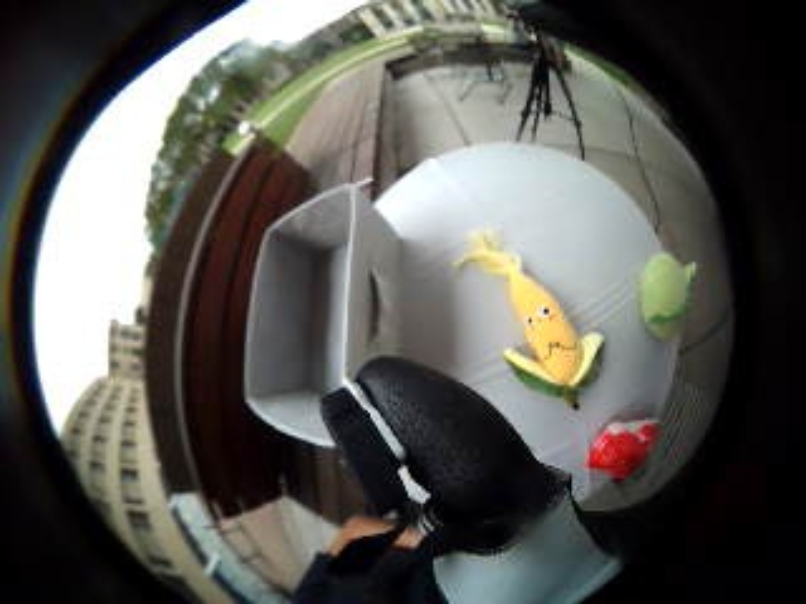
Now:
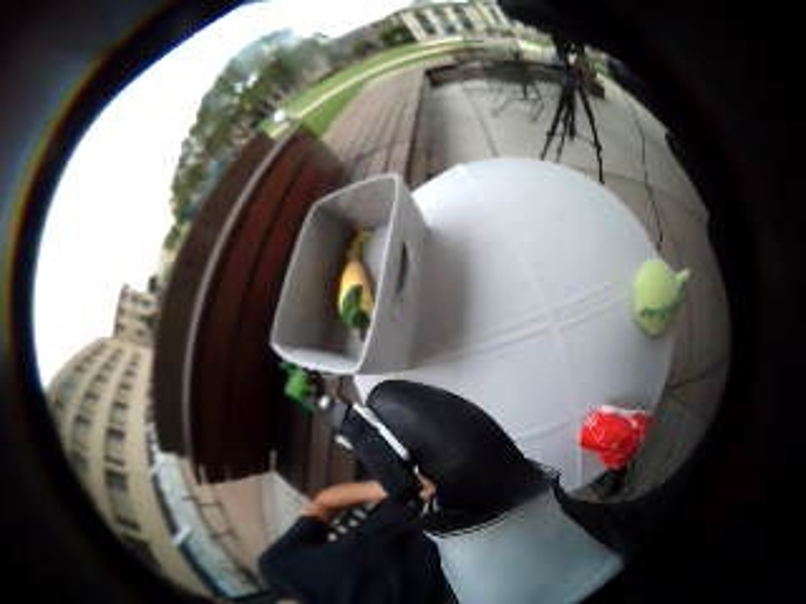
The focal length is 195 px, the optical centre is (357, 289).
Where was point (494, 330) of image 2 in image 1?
[490, 356]
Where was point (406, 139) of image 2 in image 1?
[371, 136]
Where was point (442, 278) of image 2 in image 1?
[422, 298]
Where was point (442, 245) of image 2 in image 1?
[420, 258]
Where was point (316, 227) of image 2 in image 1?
[272, 255]
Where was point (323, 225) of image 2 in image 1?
[280, 251]
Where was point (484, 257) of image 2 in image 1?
[469, 269]
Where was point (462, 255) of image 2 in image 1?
[443, 269]
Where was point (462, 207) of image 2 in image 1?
[438, 210]
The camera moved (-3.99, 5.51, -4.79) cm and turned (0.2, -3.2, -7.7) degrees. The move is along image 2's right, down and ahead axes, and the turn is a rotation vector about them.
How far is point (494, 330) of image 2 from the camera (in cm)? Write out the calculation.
Match in image 1: (490, 356)
Lens distortion: too large to triangulate
Estimated depth ≈ 29.0 cm
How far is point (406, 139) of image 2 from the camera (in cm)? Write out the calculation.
Match in image 1: (371, 136)
Lens distortion: too large to triangulate
Estimated depth ≈ 90.3 cm
